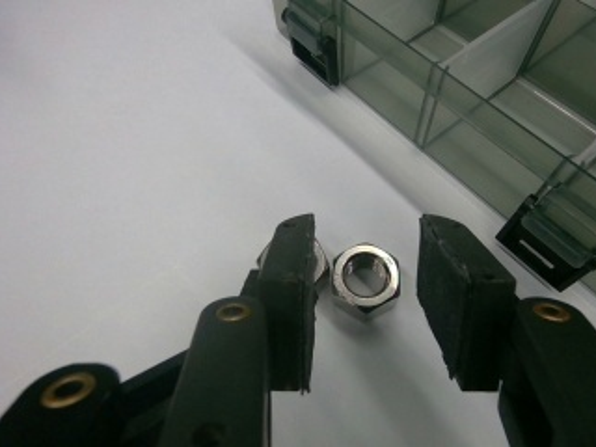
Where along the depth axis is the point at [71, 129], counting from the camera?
17.9 centimeters
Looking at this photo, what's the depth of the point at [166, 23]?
20.9 centimeters
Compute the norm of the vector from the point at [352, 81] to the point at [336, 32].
2.2 centimeters
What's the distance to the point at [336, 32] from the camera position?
15.0 centimeters
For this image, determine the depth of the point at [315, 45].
15.7 centimeters
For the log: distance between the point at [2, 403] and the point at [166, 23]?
17.5 centimeters
